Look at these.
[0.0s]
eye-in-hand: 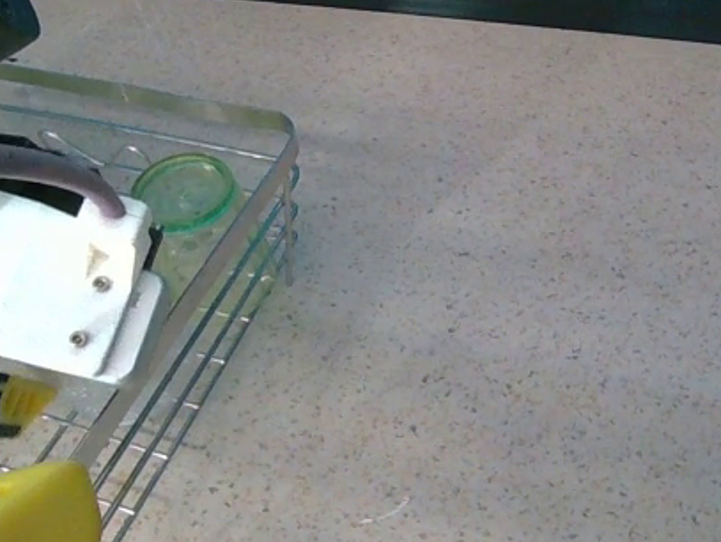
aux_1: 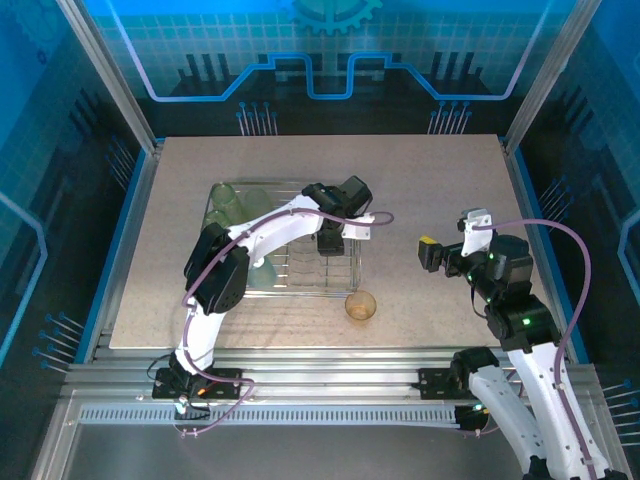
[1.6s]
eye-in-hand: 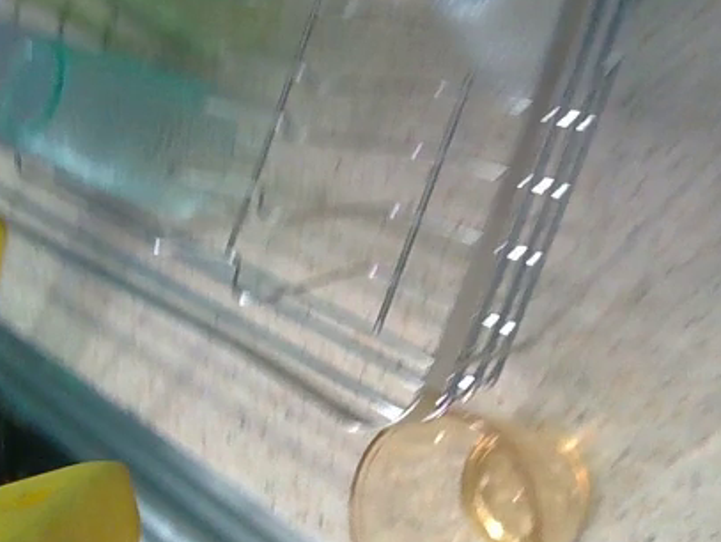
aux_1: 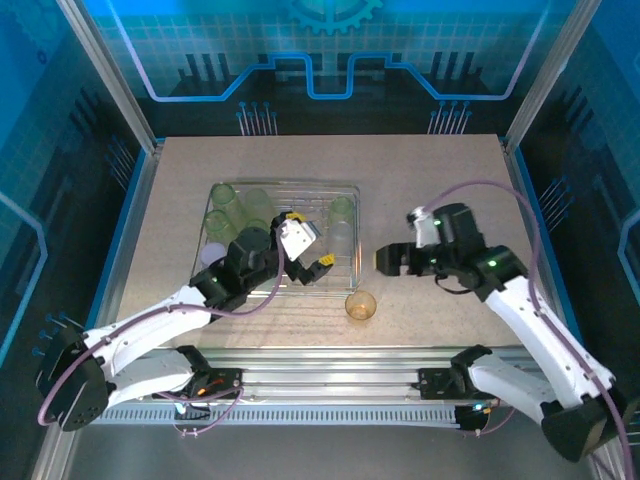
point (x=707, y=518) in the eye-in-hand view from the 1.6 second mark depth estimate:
253 mm
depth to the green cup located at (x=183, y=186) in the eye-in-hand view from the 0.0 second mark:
377 mm
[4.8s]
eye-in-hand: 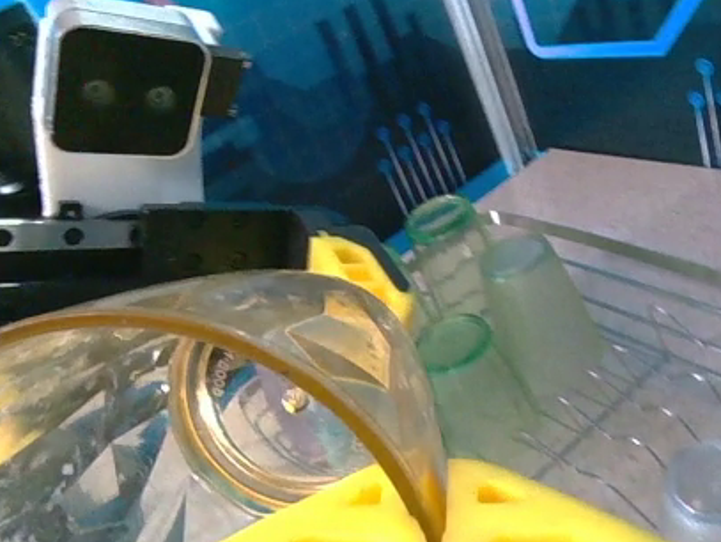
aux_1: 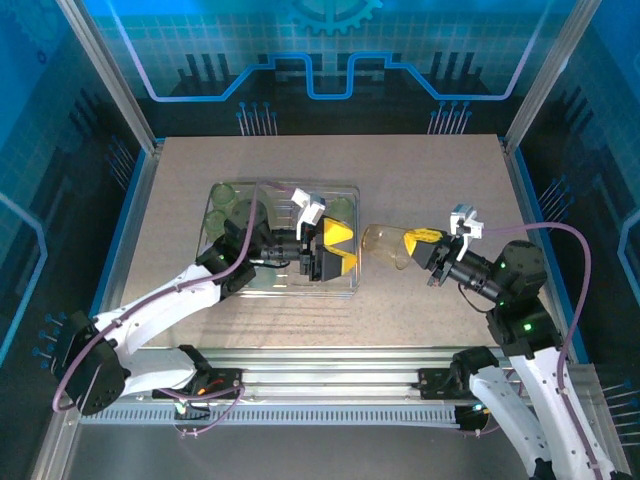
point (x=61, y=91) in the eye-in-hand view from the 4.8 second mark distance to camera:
203 mm
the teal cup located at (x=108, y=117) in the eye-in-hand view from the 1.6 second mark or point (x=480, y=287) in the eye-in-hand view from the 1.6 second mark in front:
point (x=480, y=287) in the eye-in-hand view from the 1.6 second mark
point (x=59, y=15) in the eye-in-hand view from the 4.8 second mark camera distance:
195 mm
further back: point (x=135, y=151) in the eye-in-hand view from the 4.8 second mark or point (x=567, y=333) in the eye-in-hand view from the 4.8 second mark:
point (x=567, y=333) in the eye-in-hand view from the 4.8 second mark
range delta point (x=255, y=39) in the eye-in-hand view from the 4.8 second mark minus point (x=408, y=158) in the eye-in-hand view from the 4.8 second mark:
-140 mm
